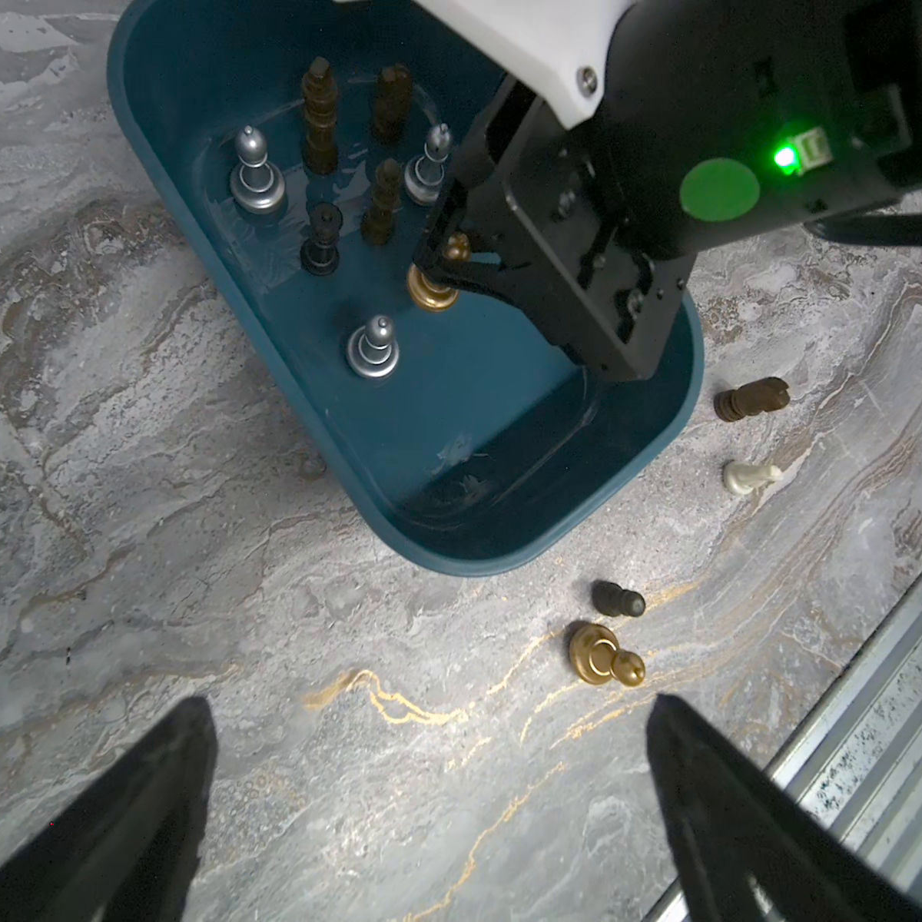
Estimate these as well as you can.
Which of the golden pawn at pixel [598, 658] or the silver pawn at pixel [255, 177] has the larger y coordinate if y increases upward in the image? The silver pawn
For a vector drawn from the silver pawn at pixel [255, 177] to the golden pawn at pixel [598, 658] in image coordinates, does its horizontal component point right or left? Right
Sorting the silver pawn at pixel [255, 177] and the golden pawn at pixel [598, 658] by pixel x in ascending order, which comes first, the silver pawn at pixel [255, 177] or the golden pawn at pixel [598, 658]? The silver pawn
